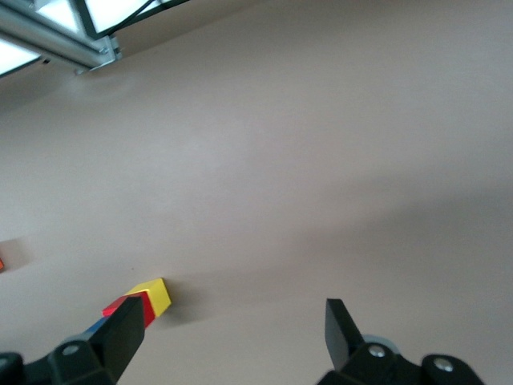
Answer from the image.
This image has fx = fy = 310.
Question: Check the distance from my fingertips to the yellow cube at (158, 294).
1: 15.4 inches
2: 7.7 inches
3: 30.8 inches
4: 3.9 inches
Answer: 1

Question: Sideways adjustment for the red block at (149, 310)?
1: right by 6.1 inches
2: left by 6.1 inches
Answer: 2

Question: Would a 5 inches advance of the TCP along its approach vector fall short of the red block at (149, 310)?
1: Yes
2: No
Answer: 1

